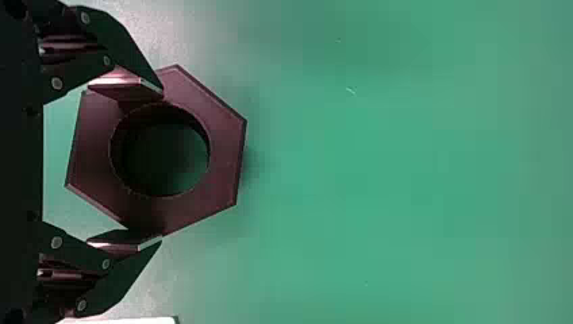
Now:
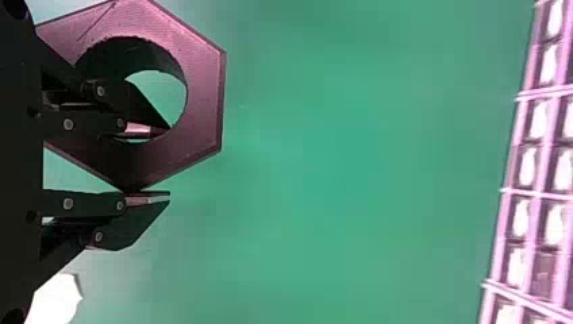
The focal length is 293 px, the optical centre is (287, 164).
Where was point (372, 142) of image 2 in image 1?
[504, 119]
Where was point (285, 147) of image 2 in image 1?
[402, 136]
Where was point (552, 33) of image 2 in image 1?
out of view
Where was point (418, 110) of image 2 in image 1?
[555, 72]
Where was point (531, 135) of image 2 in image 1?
out of view
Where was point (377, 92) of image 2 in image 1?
[502, 55]
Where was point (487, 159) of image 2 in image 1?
out of view
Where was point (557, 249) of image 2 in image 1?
out of view
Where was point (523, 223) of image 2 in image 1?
out of view
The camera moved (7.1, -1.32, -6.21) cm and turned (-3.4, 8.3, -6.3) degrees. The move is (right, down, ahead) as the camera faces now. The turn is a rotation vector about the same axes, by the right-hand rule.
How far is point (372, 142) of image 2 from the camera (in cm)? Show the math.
Same point in image 1: (504, 119)
Lens distortion: small
With the camera's turn undone = (504, 119) rotated by (3.4, -8.3, 6.3) degrees = (450, 126)
Disparity in x = 450 - 372 = 78 px
Pixels from centre = 450 - 287 = 163 px
Depth = (focal length * move right - pixels from centre * move ahead) / disparity = (293 * 7.1 - 163 * (-6.21)) / 78 = (2080.3 - (-1012.23)) / 78 = 3092.53 / 78 = 39.6 cm
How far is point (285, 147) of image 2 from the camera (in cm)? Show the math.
Same point in image 1: (402, 136)
Lens distortion: small
With the camera's turn undone = (402, 136) rotated by (3.4, -8.3, 6.3) degrees = (359, 130)
Disparity in x = 359 - 285 = 74 px
Pixels from centre = 359 - 287 = 72 px
Depth = (focal length * move right - pixels from centre * move ahead) / disparity = (293 * 7.1 - 72 * (-6.21)) / 74 = (2080.3 - (-447.12)) / 74 = 2527.42 / 74 = 34.2 cm
